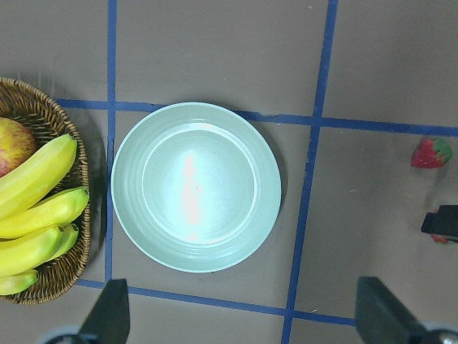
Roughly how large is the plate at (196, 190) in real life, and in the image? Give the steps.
Physical span ~ 19.5 cm
Opposite edges: (196, 102), (196, 272)
Span in pixels = 272 - 102 = 170 px
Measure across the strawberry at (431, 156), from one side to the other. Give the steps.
Physical span ~ 3.0 cm
Opposite edges: (431, 138), (431, 167)
Span in pixels = 167 - 138 = 29 px
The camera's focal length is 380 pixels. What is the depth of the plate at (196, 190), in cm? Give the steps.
Distance from the camera = focal length * physical span / span in pixels = 380 * 19.5 / 170 = 43.6 cm
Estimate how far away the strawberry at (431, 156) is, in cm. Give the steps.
Distance from the camera = focal length * physical span / span in pixels = 380 * 3.0 / 29 = 39.3 cm
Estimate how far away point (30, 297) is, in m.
0.484
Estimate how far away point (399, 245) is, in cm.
43.4
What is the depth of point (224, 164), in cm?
43.7
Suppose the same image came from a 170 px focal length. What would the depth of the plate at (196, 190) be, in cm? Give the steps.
Distance from the camera = focal length * physical span / span in pixels = 170 * 19.5 / 170 = 19.5 cm
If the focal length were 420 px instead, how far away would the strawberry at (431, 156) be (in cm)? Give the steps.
Distance from the camera = focal length * physical span / span in pixels = 420 * 3.0 / 29 = 43.4 cm
